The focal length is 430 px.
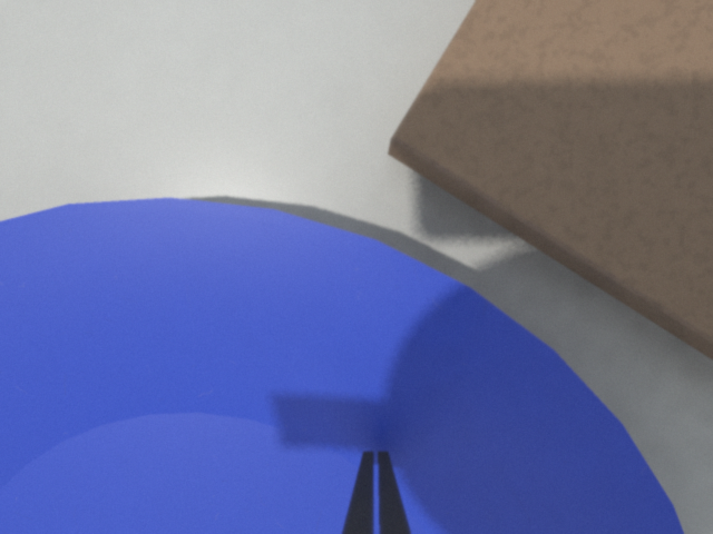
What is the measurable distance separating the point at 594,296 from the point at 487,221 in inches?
1.29

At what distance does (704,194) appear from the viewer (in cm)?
8.0

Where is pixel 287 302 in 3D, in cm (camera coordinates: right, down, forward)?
(-1.6, 0.8, 9.7)

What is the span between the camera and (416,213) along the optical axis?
0.348ft

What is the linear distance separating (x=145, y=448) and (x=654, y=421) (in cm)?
13.3

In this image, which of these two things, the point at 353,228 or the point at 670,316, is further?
the point at 353,228

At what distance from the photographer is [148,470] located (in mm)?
114

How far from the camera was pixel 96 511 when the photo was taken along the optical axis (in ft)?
0.38

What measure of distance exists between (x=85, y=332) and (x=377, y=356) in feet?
0.23

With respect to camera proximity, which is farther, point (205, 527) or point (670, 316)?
point (205, 527)

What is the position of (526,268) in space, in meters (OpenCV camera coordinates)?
(0.042, 0.000, 0.107)

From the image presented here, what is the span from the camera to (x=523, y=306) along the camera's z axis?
108 millimetres

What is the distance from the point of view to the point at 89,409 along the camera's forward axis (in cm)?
11.1

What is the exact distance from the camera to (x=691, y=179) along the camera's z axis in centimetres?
8.0

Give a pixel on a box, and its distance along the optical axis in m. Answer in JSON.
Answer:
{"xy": [584, 142], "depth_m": 0.080}

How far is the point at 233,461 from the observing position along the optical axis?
11.2 centimetres

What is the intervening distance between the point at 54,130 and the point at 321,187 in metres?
0.07
